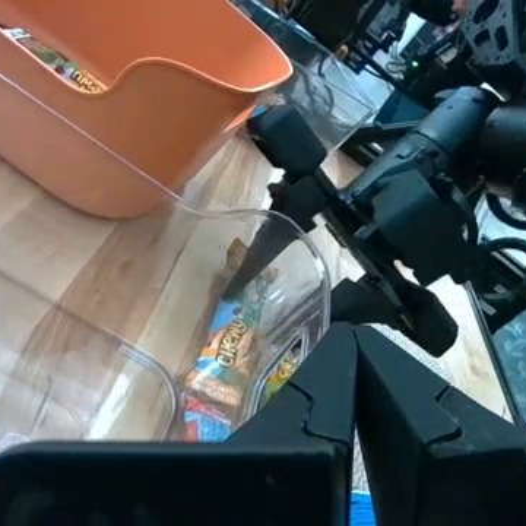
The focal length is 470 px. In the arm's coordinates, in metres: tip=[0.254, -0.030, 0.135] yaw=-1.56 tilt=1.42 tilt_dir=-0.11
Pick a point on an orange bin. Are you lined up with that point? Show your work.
Orange bin: at (84, 161)
Spot straight below the gripper: below the image
Offset right in the image ≈ -0.103 m
Offset up in the image ≈ 0.160 m
Image right, in the arm's axes = (cos(yaw), sin(yaw)) = (cos(-1.56), sin(-1.56)) = (0.011, -1.000)
Image up, in the arm's axes = (-sin(yaw), cos(yaw)) = (1.000, 0.011)
Move = offset right × image right + offset up × image up = -0.103 × (0.011, -1.000) + 0.160 × (1.000, 0.011) = (0.159, 0.105) m
Target = tip + move = (0.254, -0.030) + (0.159, 0.105) = (0.413, 0.075) m
Length of the move = √(0.159² + 0.105²) = 0.191 m
Lined up (within 0.02 m)? 0.191 ≥ 0.02, so no
